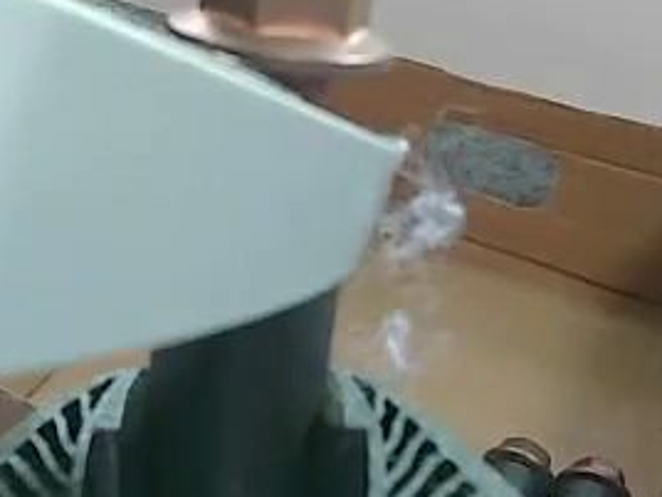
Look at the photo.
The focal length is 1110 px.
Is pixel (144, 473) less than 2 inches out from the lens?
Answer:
nope
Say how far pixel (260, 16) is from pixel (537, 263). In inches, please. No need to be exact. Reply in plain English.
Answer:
I get 13 inches.
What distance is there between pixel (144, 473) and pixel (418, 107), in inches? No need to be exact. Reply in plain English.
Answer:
It's about 11 inches.
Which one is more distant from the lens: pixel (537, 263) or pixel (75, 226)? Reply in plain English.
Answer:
Pixel (537, 263) is the more distant one.
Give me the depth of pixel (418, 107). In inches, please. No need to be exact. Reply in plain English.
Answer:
It's about 15 inches away.
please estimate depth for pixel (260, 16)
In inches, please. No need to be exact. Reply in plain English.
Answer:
It's 4 inches away.
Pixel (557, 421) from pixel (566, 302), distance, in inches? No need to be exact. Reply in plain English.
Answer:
Approximately 2 inches.
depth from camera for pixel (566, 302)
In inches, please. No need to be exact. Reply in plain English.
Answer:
Roughly 15 inches.
